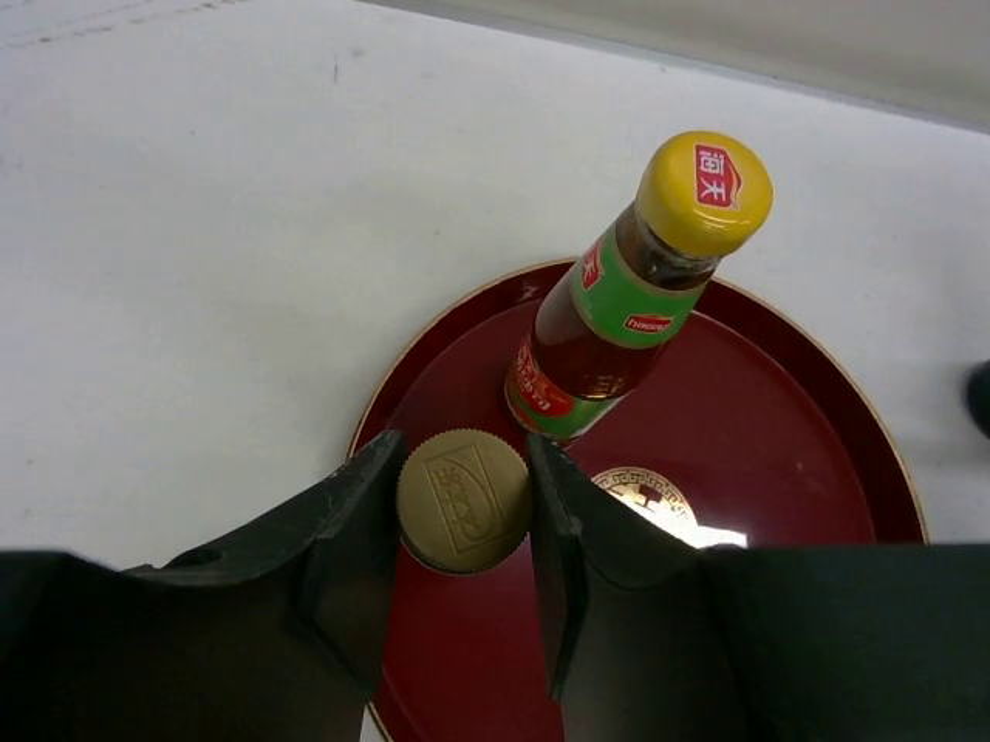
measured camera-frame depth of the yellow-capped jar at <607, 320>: 20 centimeters
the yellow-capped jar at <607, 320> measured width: 4 centimeters
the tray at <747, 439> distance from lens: 34 centimeters
